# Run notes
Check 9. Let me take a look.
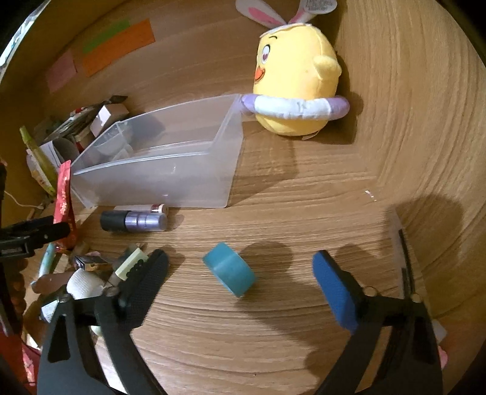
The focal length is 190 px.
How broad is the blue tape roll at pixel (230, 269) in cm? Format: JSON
{"estimate_cm": 2.0}
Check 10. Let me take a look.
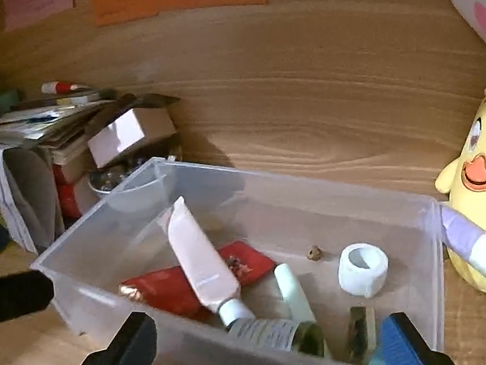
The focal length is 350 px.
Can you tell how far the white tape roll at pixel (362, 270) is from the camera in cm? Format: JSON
{"estimate_cm": 25.8}
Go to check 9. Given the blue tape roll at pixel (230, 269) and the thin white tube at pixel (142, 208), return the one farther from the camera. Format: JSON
{"estimate": "thin white tube"}
